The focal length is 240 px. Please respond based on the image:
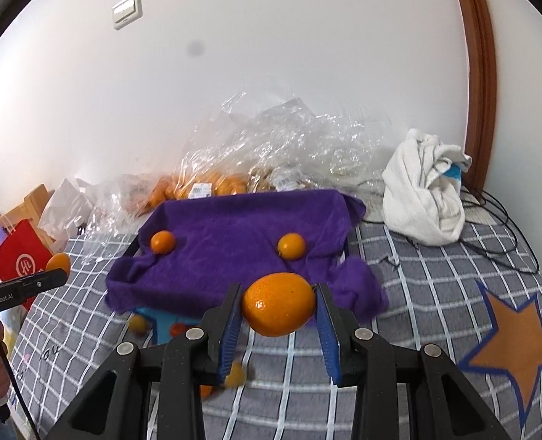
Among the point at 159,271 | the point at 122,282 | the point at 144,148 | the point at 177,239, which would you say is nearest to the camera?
the point at 122,282

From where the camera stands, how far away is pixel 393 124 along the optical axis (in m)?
0.438

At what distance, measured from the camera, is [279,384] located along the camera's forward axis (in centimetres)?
17.5

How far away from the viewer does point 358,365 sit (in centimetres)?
6.2

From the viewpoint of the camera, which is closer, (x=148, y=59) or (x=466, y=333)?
(x=466, y=333)

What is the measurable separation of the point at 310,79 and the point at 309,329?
1.476ft

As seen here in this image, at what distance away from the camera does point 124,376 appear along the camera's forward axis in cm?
4.8

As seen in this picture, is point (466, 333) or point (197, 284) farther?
point (197, 284)

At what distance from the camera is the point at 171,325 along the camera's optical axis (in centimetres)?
22.7

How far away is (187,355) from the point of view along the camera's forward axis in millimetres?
63

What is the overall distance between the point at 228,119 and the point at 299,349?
0.439 meters

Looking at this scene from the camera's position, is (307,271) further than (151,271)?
No

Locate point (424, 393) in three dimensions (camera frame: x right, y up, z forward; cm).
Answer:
(4.4, -5.0, 4.3)

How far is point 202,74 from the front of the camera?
1.412 ft

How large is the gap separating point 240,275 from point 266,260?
0.039 meters

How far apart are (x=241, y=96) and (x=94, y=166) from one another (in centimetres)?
53.3

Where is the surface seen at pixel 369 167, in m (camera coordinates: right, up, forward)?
(0.190, 0.104, 0.420)

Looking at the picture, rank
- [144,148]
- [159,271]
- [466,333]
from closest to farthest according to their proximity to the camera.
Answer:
[466,333]
[159,271]
[144,148]

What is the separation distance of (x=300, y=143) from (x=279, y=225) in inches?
6.91

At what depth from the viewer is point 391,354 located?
5.9 centimetres

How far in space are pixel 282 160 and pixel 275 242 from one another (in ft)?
0.609

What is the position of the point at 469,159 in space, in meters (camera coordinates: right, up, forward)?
(0.358, 0.115, 0.302)

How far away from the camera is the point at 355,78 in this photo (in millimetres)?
401
